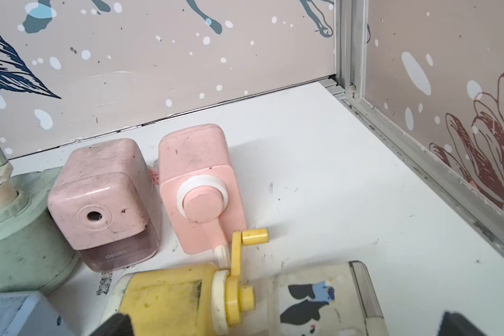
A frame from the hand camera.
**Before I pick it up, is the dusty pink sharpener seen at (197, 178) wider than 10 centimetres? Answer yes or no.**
no

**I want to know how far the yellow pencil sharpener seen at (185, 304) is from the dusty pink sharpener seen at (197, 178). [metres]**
Approximately 0.07 metres.

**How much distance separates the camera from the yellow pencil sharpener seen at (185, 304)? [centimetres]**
It's 18 centimetres away.

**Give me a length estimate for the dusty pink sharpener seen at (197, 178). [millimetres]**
About 91 millimetres, I think.

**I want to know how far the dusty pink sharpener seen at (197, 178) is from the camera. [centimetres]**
Depth: 22 centimetres.

